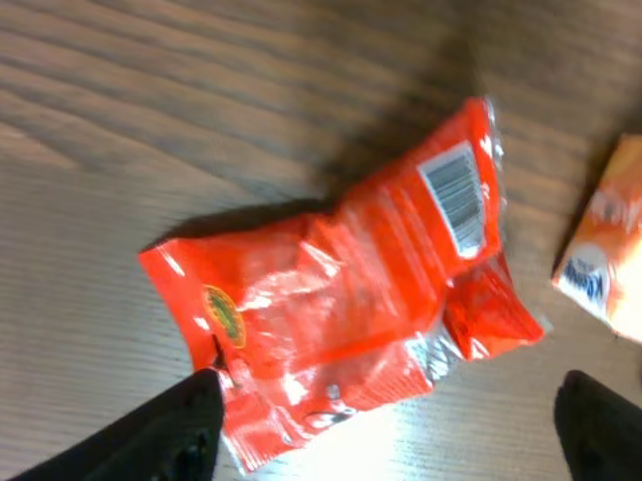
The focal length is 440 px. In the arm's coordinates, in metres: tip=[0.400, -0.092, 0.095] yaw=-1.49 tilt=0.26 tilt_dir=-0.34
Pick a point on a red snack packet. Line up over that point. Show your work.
Red snack packet: at (333, 306)
Going straight down, the gripper lands at: (363, 297)
Gap right in the picture: about -0.011 m
Gap up in the picture: about -0.004 m
Picture right, in the arm's axes = (cos(yaw), sin(yaw)) = (cos(-1.49), sin(-1.49)) = (0.081, -0.997)
Picture up, in the arm's axes = (-sin(yaw), cos(yaw)) = (0.997, 0.081)
Move = gap right * picture right + gap up * picture up = -0.011 * (0.081, -0.997) + (-0.004) * (0.997, 0.081) = (-0.005, 0.011) m
Target = tip + move = (0.400, -0.092) + (-0.005, 0.011) = (0.395, -0.081) m
Distance to move = sqrt((-0.005)^2 + 0.011^2) = 0.012 m
Lined up before moving (within 0.02 m)? 0.012 < 0.02, so yes
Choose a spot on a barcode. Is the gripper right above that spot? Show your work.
Barcode: at (450, 173)
Going straight down, the gripper lands at: (363, 297)
Gap right in the picture: about 0.031 m
Gap up in the picture: about 0.045 m
Picture right, in the arm's axes = (cos(yaw), sin(yaw)) = (cos(-1.49), sin(-1.49)) = (0.081, -0.997)
Picture up, in the arm's axes = (-sin(yaw), cos(yaw)) = (0.997, 0.081)
Move = gap right * picture right + gap up * picture up = 0.031 * (0.081, -0.997) + 0.045 * (0.997, 0.081) = (0.047, -0.027) m
Target = tip + move = (0.400, -0.092) + (0.047, -0.027) = (0.447, -0.119) m
Distance to move = sqrt(0.047^2 + (-0.027)^2) = 0.054 m
Lined up (within 0.02 m)? 0.054 >= 0.02, so no
